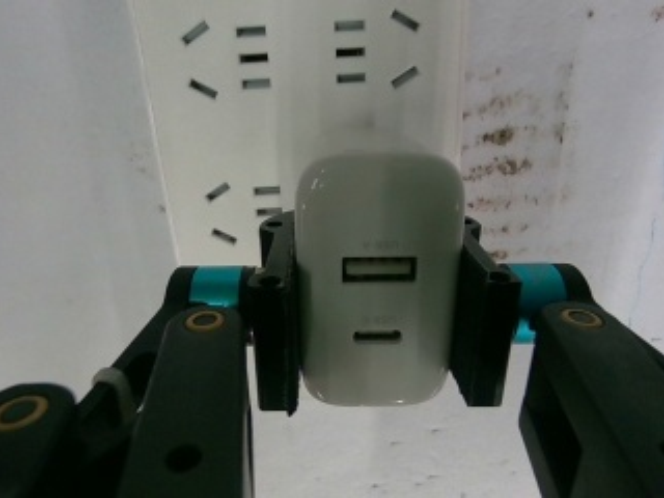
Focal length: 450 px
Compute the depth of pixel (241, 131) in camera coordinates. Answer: Around 0.124 m.
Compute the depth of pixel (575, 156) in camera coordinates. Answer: Around 0.159 m.
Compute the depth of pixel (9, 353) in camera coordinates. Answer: Around 0.182 m.
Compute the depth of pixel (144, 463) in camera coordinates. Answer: Around 0.049 m.
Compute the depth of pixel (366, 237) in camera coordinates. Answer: Around 0.091 m.
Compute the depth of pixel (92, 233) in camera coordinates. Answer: Around 0.164 m.
